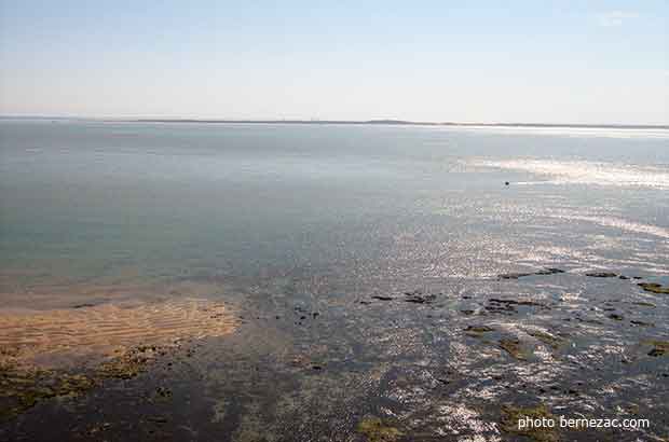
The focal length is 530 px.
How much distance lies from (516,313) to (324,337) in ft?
36.3

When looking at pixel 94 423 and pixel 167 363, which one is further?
pixel 167 363

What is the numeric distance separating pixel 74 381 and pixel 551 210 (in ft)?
190

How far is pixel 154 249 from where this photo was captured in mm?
41656

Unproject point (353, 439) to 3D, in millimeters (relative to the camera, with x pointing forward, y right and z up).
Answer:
(17547, 628, -7263)

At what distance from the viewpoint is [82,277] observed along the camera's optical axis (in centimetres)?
3384

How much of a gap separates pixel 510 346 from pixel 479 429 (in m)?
7.46

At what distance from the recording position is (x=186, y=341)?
81.7 feet

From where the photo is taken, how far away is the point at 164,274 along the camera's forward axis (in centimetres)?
3519

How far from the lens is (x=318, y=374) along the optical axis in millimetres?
22109

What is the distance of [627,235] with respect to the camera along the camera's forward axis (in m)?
49.6

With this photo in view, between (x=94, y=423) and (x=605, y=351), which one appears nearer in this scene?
(x=94, y=423)

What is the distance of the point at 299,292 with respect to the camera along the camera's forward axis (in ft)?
106

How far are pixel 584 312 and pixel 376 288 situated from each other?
12.0 m

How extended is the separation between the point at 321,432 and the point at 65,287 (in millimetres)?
21321

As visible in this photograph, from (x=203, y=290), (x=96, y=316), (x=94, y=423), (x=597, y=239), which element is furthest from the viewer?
(x=597, y=239)

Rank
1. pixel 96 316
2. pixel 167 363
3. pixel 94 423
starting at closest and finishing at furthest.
pixel 94 423
pixel 167 363
pixel 96 316

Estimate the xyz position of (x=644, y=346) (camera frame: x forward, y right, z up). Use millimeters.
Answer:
(25000, 14692, -5953)

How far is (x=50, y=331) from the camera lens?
25078 mm

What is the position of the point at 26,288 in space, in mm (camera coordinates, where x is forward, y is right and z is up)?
(31484, -18374, -4022)

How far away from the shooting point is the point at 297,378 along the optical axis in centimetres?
2170

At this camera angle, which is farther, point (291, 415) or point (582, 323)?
point (582, 323)

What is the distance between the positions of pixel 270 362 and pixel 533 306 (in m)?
15.9
